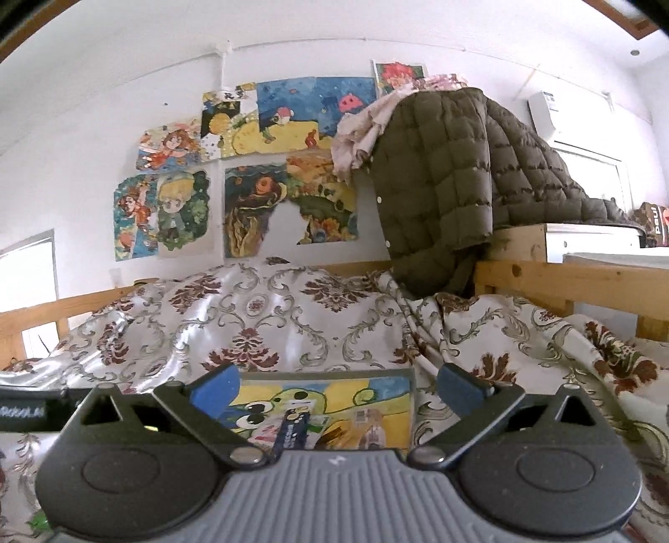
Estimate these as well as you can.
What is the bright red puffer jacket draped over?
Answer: The puffer jacket is dark olive rather than red, and it is draped over the wooden bed rail area.
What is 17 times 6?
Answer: 17 times 6 is 102.
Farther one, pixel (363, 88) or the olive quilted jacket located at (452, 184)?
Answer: pixel (363, 88)
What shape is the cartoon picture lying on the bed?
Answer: It is rectangular.
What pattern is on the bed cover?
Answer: Floral scrollwork
